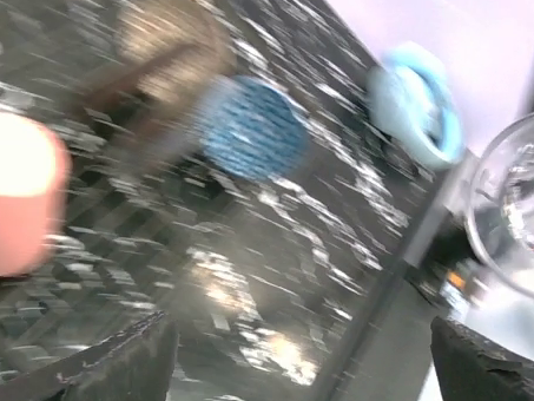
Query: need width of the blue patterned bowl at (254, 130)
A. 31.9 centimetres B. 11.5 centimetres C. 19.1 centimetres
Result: B. 11.5 centimetres
